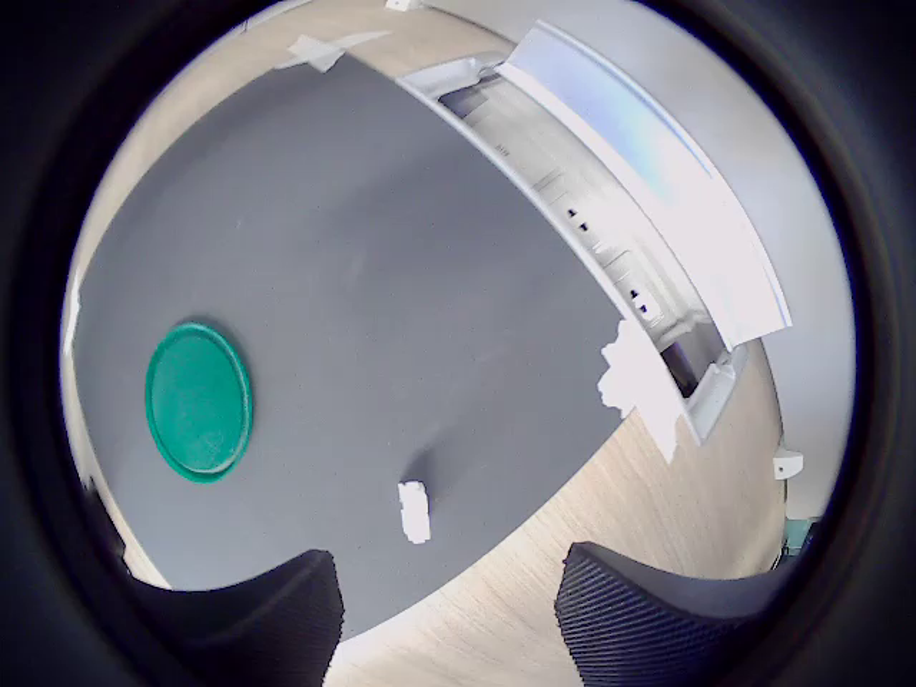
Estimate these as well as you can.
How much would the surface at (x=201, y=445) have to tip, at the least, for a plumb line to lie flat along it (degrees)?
89°
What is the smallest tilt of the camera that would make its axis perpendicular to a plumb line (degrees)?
76°
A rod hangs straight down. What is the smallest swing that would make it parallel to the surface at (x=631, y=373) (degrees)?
90°
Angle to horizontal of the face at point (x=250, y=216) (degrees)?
0°
